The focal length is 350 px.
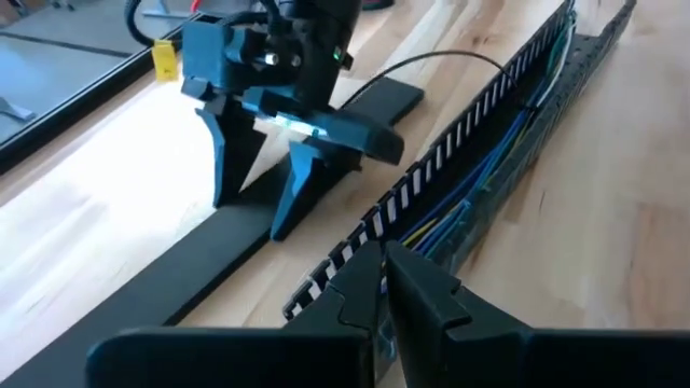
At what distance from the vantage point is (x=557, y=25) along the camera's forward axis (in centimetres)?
33.3

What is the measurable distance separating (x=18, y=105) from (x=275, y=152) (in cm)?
335.2

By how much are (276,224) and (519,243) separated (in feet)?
0.547

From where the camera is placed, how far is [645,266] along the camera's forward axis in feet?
0.671

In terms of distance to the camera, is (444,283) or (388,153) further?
(388,153)

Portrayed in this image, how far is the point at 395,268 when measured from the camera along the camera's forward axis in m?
0.086

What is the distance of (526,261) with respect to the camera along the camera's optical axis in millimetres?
218

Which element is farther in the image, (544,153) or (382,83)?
(382,83)

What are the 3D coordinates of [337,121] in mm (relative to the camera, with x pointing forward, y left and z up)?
(220, 6, 48)

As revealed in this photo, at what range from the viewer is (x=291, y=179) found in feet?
0.833

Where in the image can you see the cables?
[465,201]

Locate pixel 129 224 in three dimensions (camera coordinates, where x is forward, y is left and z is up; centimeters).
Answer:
(29.2, 18.3, -2.4)

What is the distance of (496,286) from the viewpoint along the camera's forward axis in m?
0.211

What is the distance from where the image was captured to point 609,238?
21.9 cm

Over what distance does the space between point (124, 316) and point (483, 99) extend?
0.303 m

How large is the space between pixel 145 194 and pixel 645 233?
0.385m

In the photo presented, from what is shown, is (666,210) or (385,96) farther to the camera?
(385,96)

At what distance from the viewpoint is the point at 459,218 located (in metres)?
0.210
